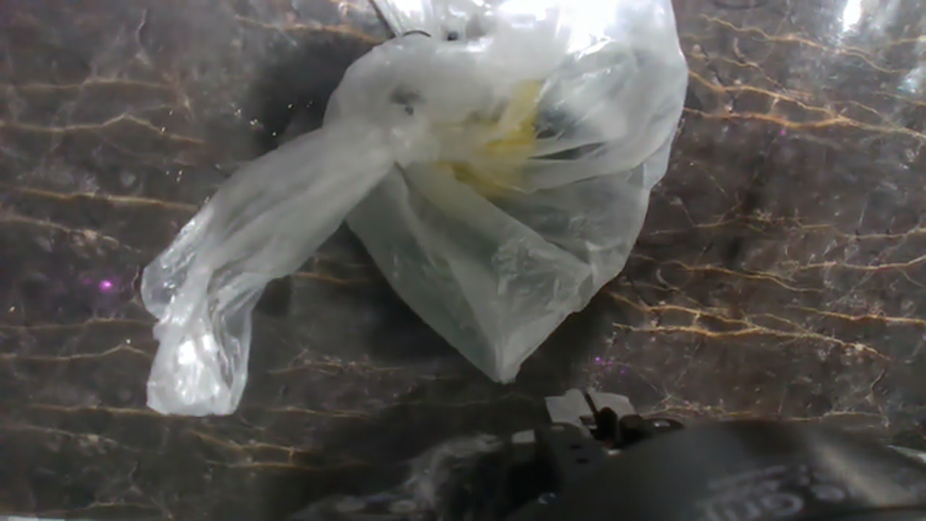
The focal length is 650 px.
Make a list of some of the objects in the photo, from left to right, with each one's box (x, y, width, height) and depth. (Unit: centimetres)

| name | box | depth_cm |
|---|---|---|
| translucent plastic bag | [142, 0, 545, 415] | 31.7 |
| yellow object | [447, 81, 94, 116] | 31.7 |

